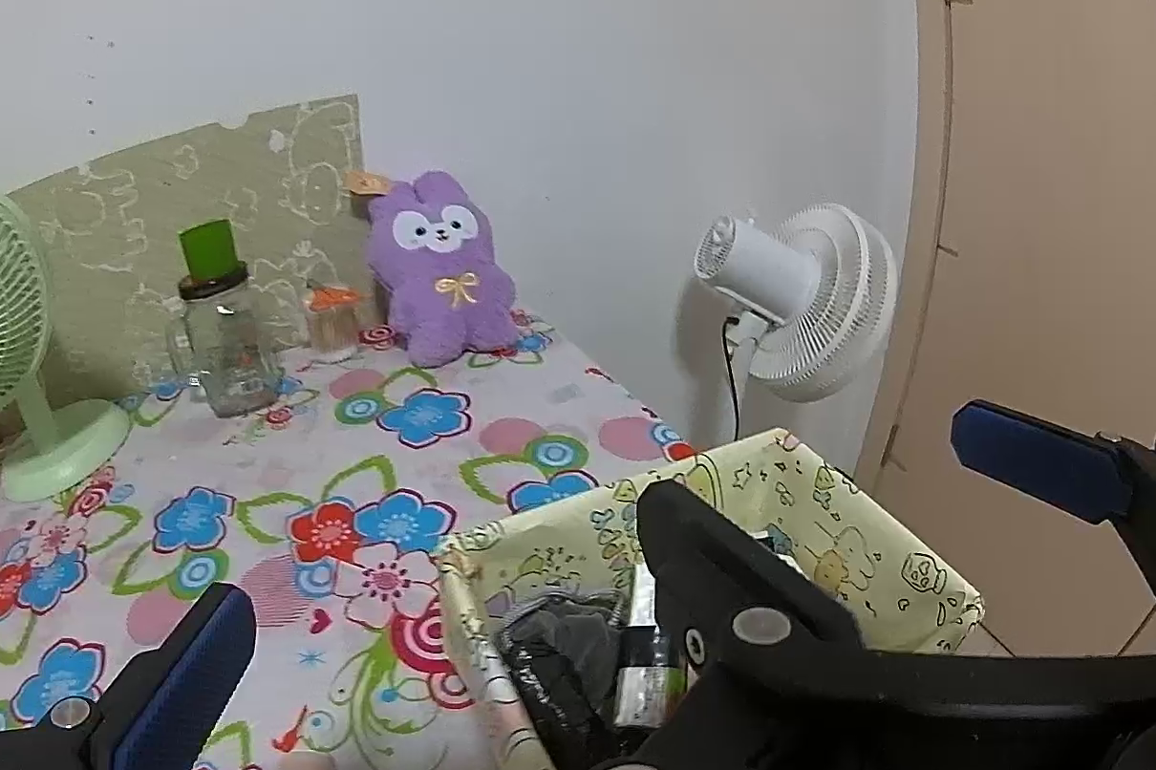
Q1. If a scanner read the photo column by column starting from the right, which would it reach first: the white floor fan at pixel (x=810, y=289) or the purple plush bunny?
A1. the white floor fan

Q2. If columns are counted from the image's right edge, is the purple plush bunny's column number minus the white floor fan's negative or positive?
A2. positive

